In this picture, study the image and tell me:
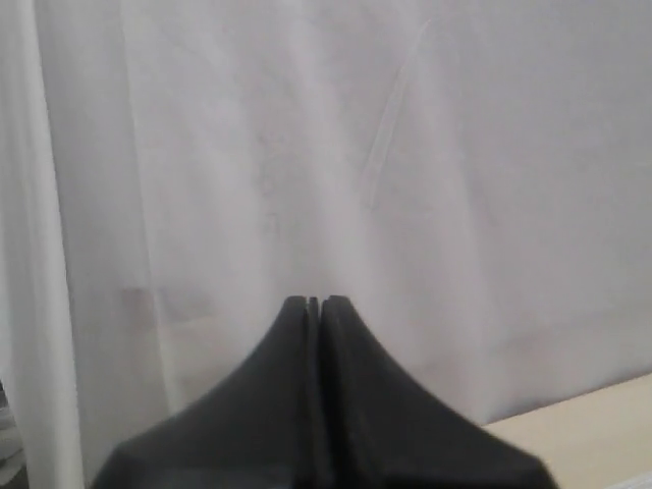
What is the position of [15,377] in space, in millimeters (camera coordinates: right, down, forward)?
(-420, 212, 690)

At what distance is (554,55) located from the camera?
0.849m

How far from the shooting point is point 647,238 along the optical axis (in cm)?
88.9

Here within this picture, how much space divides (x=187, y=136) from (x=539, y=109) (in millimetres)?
575

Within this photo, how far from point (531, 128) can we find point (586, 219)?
0.609 feet

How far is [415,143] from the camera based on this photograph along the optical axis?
81.2cm

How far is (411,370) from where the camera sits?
82.9 centimetres

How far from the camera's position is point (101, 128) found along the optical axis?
726 mm

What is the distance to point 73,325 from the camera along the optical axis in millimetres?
731

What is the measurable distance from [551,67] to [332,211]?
1.457 feet

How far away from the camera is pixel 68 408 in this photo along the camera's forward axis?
0.705 m

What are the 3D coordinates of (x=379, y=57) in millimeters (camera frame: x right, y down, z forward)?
(87, -260, 796)

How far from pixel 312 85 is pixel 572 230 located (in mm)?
506

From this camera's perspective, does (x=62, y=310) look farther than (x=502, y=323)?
No

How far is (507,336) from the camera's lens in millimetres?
856

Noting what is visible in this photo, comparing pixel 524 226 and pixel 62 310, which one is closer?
pixel 62 310

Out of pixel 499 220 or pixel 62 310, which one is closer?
pixel 62 310

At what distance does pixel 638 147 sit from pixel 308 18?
609 millimetres

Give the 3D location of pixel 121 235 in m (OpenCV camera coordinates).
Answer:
(-0.296, 0.021, 0.737)

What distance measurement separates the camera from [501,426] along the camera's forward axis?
0.823 metres

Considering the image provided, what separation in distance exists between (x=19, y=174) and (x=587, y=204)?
2.897ft
